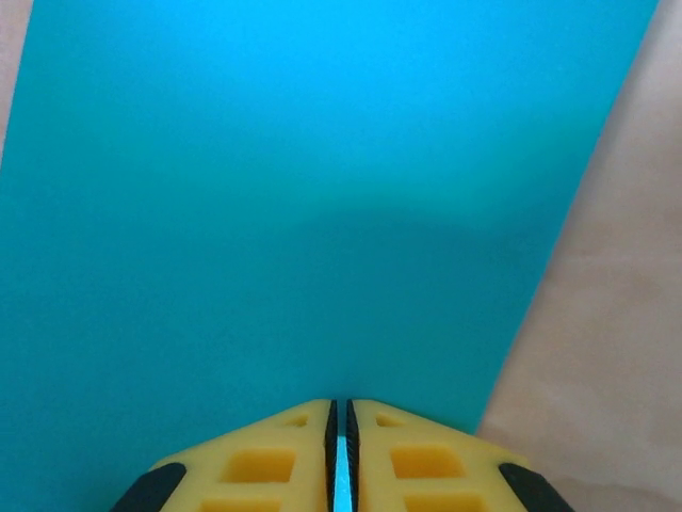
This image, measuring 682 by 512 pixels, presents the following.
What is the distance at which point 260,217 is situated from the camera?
8.0 centimetres

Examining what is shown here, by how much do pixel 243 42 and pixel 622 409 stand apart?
0.087m

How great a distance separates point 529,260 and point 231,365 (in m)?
0.061

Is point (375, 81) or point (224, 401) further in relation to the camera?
point (224, 401)

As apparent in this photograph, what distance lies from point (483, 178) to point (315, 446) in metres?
0.051

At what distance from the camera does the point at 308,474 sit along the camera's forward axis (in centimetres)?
6.2

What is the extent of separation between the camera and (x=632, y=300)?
0.199 feet

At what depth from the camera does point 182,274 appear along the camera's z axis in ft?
0.275

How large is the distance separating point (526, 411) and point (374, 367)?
2.8cm

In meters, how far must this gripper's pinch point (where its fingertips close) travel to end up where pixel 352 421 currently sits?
0.012

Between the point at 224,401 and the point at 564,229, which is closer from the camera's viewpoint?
the point at 564,229

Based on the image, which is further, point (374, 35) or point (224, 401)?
point (224, 401)

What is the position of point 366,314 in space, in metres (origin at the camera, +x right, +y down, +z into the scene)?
(0.005, 0.010, 0.079)

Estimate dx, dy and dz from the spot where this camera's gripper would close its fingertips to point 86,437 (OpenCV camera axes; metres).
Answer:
(-0.064, 0.009, 0.011)

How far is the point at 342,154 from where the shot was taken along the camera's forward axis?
0.073 meters

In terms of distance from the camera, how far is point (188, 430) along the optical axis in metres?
0.094

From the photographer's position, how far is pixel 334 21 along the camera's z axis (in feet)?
0.221

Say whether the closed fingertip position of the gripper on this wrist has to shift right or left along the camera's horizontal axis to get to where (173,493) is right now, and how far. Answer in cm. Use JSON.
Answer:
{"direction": "left", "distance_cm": 2.4}

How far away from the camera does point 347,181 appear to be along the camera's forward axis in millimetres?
74

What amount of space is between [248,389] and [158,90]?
0.061m

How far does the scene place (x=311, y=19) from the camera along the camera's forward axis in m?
0.069

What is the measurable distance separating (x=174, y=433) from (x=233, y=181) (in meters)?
0.060

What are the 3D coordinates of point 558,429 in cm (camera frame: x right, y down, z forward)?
(3.7, 2.9, 7.1)

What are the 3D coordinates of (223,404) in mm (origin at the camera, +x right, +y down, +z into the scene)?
(-25, 31, 90)
